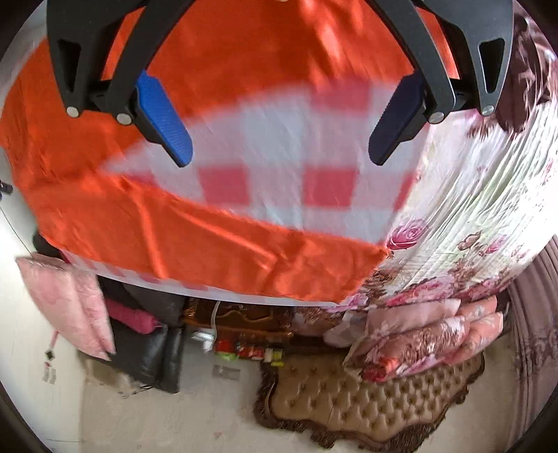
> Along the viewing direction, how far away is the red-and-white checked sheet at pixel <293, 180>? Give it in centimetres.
Approximately 22.0 centimetres.
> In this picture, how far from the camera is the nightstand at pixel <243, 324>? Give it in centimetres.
Approximately 96.5 centimetres.
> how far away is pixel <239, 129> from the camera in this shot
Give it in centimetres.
Approximately 18.2 centimetres.
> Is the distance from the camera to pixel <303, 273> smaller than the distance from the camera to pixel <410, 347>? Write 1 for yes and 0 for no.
1
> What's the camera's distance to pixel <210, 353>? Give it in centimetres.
Approximately 119.8 centimetres.
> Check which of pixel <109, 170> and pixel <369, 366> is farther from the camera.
Pixel <369, 366>.
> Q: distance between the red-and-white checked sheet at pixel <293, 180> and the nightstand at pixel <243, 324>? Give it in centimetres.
Approximately 93.9 centimetres.
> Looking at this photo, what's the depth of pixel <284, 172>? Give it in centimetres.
Approximately 21.3 centimetres.
